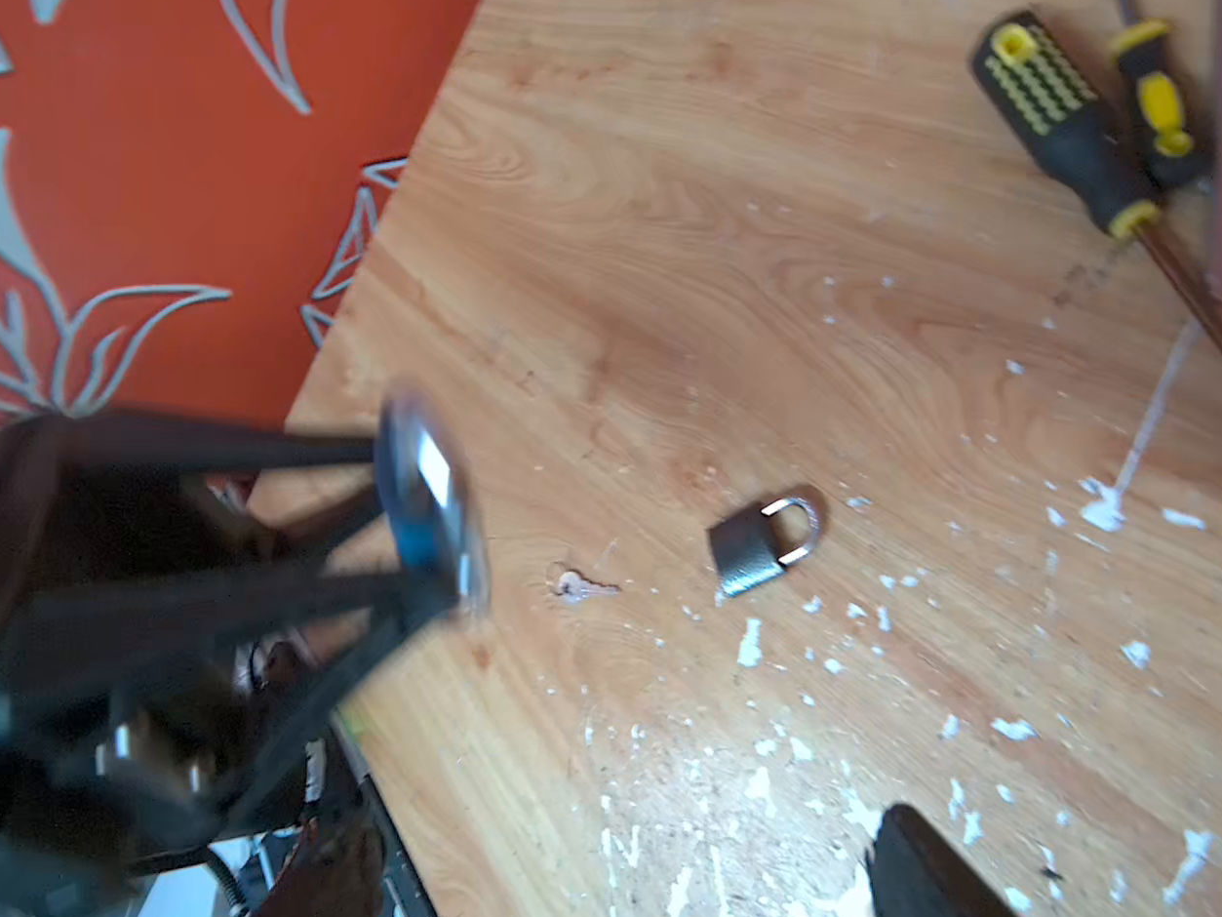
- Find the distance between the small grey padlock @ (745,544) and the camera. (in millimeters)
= 289
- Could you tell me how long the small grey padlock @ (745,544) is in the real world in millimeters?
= 49
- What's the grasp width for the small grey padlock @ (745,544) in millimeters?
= 31
